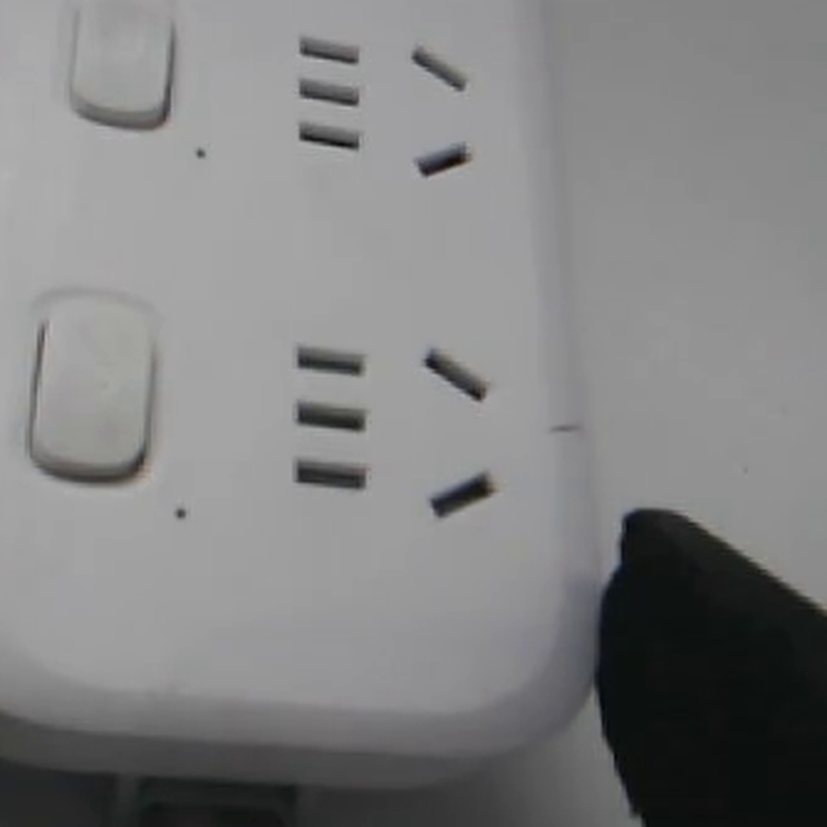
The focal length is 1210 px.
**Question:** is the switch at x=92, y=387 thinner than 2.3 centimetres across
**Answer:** yes

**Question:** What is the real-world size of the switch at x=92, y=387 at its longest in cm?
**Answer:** 1.9 centimetres

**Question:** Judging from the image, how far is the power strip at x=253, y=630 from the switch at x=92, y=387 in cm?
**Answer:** 2.9 centimetres

